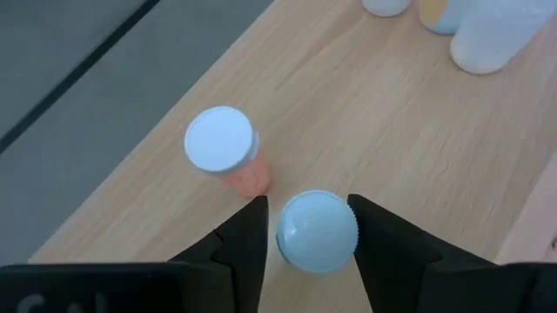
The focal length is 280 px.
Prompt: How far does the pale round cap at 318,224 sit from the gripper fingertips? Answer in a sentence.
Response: The pale round cap at 318,224 is 2.5 cm away.

